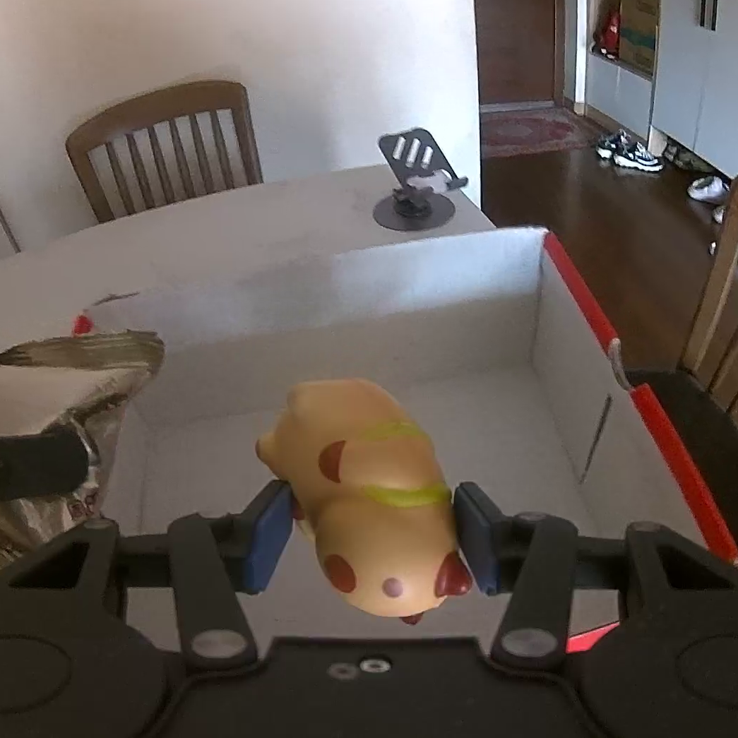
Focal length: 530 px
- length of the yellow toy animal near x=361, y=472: 7.0 centimetres
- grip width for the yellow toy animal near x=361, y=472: 4.0 centimetres
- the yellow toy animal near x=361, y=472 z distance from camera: 12.8 centimetres
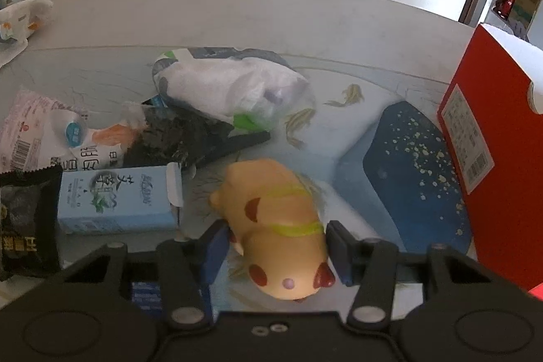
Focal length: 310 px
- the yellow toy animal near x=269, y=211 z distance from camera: 12.8 centimetres
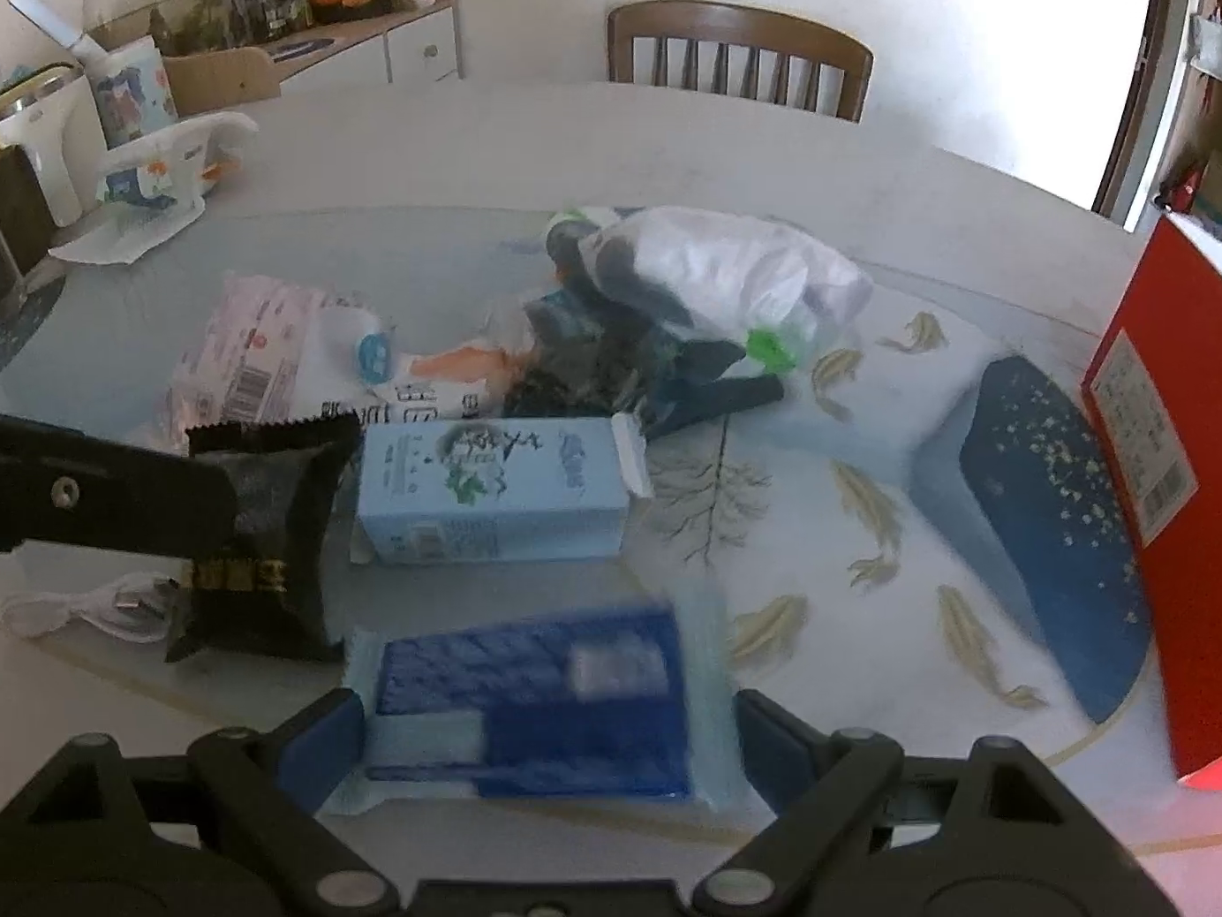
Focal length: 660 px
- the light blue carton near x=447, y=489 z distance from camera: 16.7 centimetres
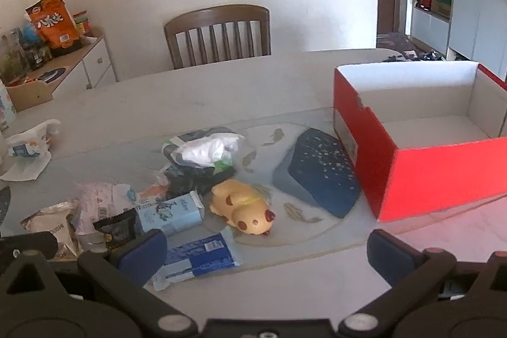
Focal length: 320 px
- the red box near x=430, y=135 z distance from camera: 47.7 centimetres
